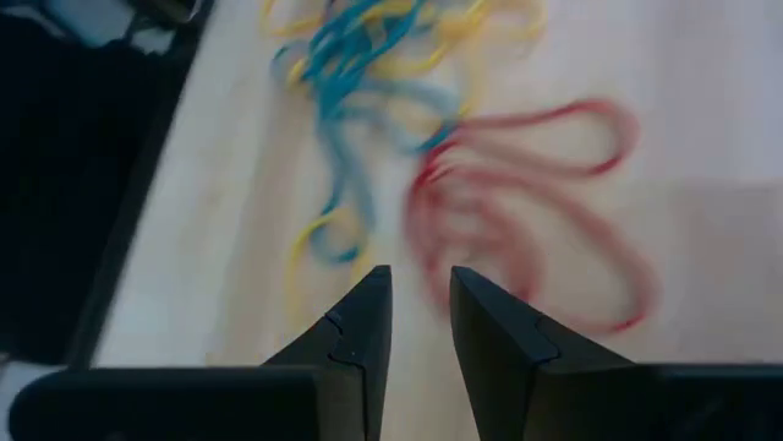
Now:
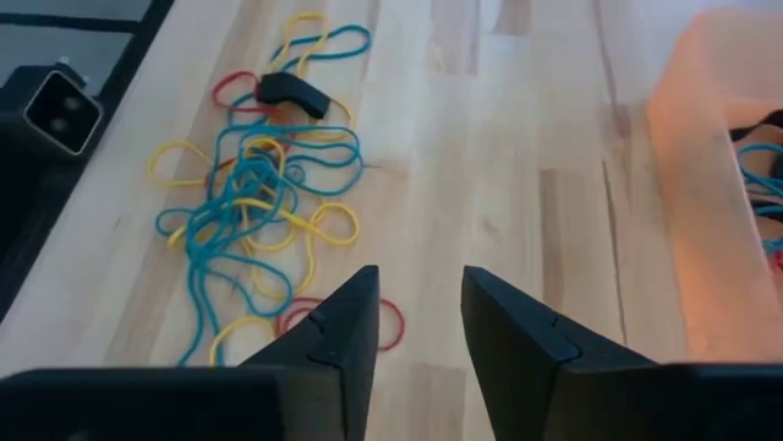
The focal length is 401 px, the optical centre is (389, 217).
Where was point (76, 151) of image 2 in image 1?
[188, 15]
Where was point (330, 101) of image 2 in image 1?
out of view
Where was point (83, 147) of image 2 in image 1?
[196, 10]
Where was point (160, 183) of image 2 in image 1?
[276, 29]
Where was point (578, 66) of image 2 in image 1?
out of view
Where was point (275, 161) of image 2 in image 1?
out of view
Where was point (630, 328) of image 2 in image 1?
out of view
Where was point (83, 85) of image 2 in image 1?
out of view
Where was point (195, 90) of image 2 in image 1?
out of view
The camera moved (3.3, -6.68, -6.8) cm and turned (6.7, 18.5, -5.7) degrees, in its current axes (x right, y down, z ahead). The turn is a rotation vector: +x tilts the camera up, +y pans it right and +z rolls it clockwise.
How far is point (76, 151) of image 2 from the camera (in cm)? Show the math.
Match in image 1: (188, 15)
Lens distortion: small
Without the rotation = (188, 15) rotated by (-6.7, -18.5, 5.7) degrees = (34, 2)
Shift in y = 2 - 151 = -149 px
Pixels from centre = 2 - 217 = -215 px
Depth = (focal length × move down - pixels from centre × move ahead) / shift = (401 × (-6.68) - (-215) × (-6.8)) / (-149) = (-2678.68 - 1462) / (-149) = -4140.68 / (-149) = 27.8 cm
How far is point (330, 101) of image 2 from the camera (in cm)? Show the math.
Match in image 1: out of view, so can't triangulate
Depth ≈ 29.8 cm
